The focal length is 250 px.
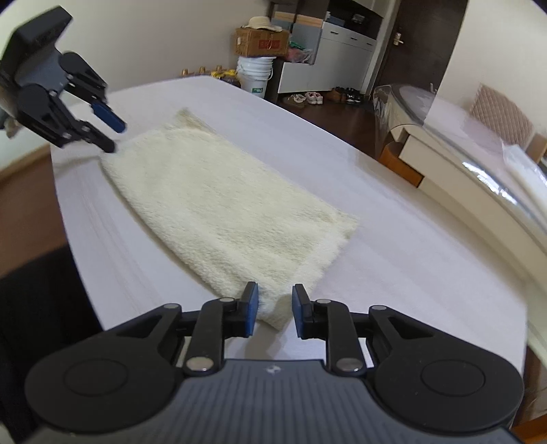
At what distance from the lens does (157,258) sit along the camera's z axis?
18.0 cm

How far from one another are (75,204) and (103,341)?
8.67 inches

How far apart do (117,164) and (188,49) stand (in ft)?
6.067

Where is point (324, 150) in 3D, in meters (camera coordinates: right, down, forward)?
(0.073, -0.119, 0.353)

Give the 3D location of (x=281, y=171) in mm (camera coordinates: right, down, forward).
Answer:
(9, -70, 291)

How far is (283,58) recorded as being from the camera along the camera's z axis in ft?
6.029

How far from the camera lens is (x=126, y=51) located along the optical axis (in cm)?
116.3

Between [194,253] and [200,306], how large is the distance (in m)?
0.043

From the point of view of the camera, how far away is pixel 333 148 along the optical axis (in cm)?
36.2

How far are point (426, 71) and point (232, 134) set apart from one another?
126.80 inches

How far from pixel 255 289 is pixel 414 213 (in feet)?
0.814

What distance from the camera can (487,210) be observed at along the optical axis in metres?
0.255

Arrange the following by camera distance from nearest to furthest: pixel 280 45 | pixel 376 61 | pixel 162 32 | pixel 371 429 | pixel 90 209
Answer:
pixel 371 429 < pixel 90 209 < pixel 162 32 < pixel 280 45 < pixel 376 61

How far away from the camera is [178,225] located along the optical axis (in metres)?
0.199

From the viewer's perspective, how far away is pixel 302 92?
2256 mm

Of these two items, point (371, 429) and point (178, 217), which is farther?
point (178, 217)

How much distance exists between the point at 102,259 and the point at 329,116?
7.892 ft

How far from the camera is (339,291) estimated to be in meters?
0.190

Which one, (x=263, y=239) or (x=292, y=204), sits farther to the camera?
(x=292, y=204)

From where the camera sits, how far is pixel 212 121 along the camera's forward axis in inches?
13.99

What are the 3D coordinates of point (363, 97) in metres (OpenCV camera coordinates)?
(1.144, -1.717, 2.796)

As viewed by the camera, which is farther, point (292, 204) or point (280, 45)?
point (280, 45)

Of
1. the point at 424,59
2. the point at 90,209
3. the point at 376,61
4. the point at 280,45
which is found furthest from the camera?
the point at 376,61
